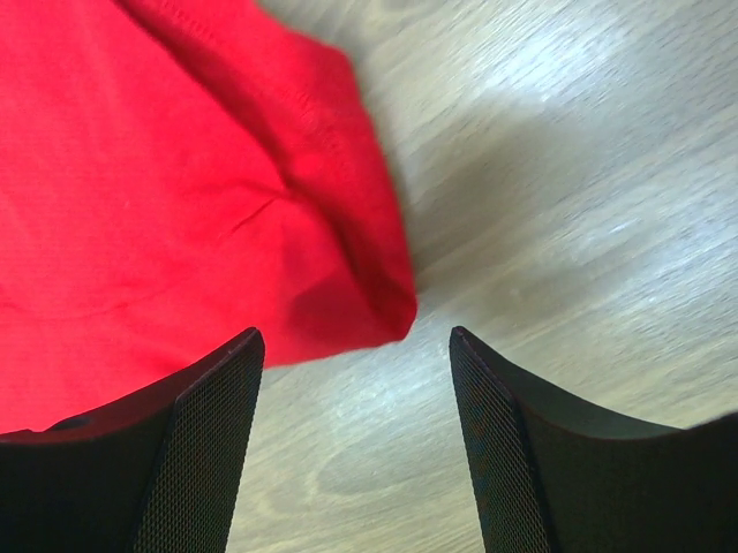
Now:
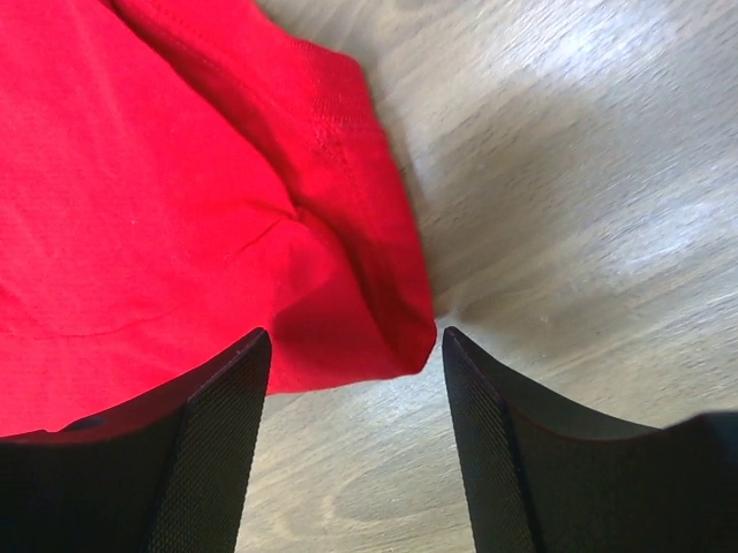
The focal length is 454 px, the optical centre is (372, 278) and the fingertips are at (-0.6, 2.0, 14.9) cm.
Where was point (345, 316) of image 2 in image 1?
[334, 290]
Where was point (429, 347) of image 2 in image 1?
[411, 319]
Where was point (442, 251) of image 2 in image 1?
[422, 231]
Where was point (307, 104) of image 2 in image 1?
[300, 92]
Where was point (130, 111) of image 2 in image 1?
[127, 97]
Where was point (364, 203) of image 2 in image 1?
[352, 185]
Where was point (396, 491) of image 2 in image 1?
[377, 463]
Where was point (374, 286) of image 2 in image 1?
[360, 263]
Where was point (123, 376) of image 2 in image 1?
[113, 358]
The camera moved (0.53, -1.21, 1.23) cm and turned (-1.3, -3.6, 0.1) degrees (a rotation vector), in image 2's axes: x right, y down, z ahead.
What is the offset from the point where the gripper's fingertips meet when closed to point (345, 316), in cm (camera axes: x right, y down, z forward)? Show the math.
Same point in image 1: (334, 290)
Lens distortion: small
Without the rotation = (334, 290) rotated by (1.3, 3.6, -0.1) degrees = (363, 280)
Disparity in y = 280 − 316 = -36 px
Pixels from centre = 280 − 278 = 2 px
Depth = (focal length × move down − pixels from centre × move ahead) / disparity = (454 × (-1.21) − 2 × 1.23) / (-36) = (-549.34 − 2.46) / (-36) = -551.8 / (-36) = 15.3 cm
Right of the camera = (x − centre x) × depth / focal length = (345 − 372) × 15.3 / 454 = -0.9 cm
Down from the camera = (y − centre y) × depth / focal length = (316 − 278) × 15.3 / 454 = 1.3 cm
Offset = (right, down, depth) − fingertips = (-0.9, 1.3, 15.3) − (-0.6, 2.0, 14.9) = (-0.3, -0.7, 0.4) cm
Would closing now pinch that exact spot? maybe
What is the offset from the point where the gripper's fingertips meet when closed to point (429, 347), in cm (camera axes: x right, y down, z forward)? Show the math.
Same point in image 1: (411, 319)
Lens distortion: small
Without the rotation = (411, 319) rotated by (1.3, 3.6, -0.1) degrees = (440, 309)
Disparity in y = 309 − 347 = -38 px
Pixels from centre = 309 − 278 = 31 px
Depth = (focal length × move down − pixels from centre × move ahead) / disparity = (454 × (-1.21) − 31 × 1.23) / (-38) = (-549.34 − 38.13) / (-38) = -587.47 / (-38) = 15.5 cm
Right of the camera = (x − centre x) × depth / focal length = (429 − 372) × 15.5 / 454 = 1.9 cm
Down from the camera = (y − centre y) × depth / focal length = (347 − 278) × 15.5 / 454 = 2.4 cm
Offset = (right, down, depth) − fingertips = (1.9, 2.4, 15.5) − (-0.6, 2.0, 14.9) = (2.5, 0.4, 0.6) cm
Would closing now pinch that exact spot? maybe
